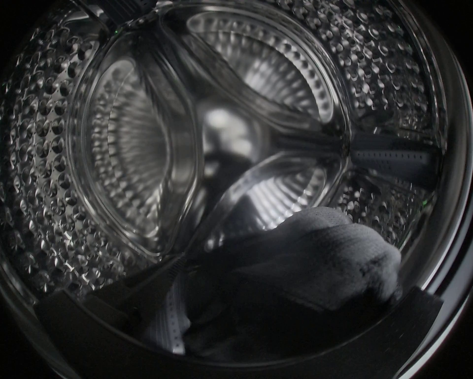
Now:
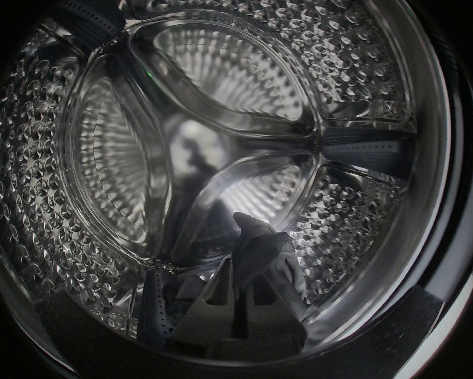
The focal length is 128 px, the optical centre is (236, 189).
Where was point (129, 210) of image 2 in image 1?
[141, 202]
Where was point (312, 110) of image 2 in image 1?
[342, 113]
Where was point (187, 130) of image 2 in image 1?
[220, 117]
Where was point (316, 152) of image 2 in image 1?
[343, 156]
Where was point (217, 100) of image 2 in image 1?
[254, 88]
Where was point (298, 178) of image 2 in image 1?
[322, 182]
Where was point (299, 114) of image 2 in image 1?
[330, 116]
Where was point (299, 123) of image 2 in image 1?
[330, 124]
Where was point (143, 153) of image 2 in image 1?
[167, 140]
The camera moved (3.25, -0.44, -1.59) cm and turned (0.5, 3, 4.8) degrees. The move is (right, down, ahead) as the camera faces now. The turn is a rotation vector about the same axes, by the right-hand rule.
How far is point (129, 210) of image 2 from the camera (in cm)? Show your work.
Same point in image 1: (141, 202)
Lens distortion: too large to triangulate
Estimated depth ≈ 17.5 cm
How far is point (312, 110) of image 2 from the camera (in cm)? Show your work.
Same point in image 1: (342, 113)
Lens distortion: too large to triangulate
Estimated depth ≈ 21.3 cm
